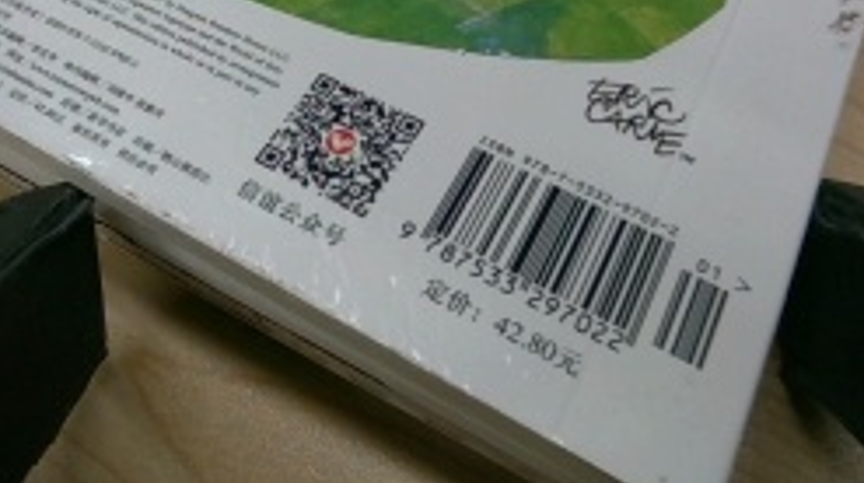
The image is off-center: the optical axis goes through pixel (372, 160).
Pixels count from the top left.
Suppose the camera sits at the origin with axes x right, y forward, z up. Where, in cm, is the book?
[0.4, 9.1, 1.9]

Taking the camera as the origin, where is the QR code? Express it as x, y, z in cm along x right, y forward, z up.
[-0.3, 8.2, 0.2]

